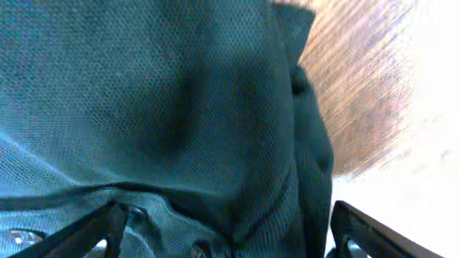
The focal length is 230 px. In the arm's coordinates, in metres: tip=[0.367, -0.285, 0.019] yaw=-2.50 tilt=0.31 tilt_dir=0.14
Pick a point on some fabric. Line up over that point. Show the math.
Fabric: at (160, 117)
Where the gripper would land: (228, 210)
Gap right in the image: about -0.021 m
Gap up in the image: about 0.041 m
Image right, in the arm's axes = (cos(yaw), sin(yaw)) = (cos(-2.50), sin(-2.50)) = (-0.801, -0.598)
Image up, in the arm's axes = (-sin(yaw), cos(yaw)) = (0.598, -0.801)
Move = gap right * image right + gap up * image up = -0.021 * (-0.801, -0.598) + 0.041 * (0.598, -0.801) = (0.041, -0.020) m
Goal = tip + move = (0.367, -0.285) + (0.041, -0.020) = (0.408, -0.305) m
Length of the move = sqrt(0.041^2 + (-0.020)^2) = 0.046 m
Lined up before moving (within 0.02 m)? 0.046 >= 0.02, so no
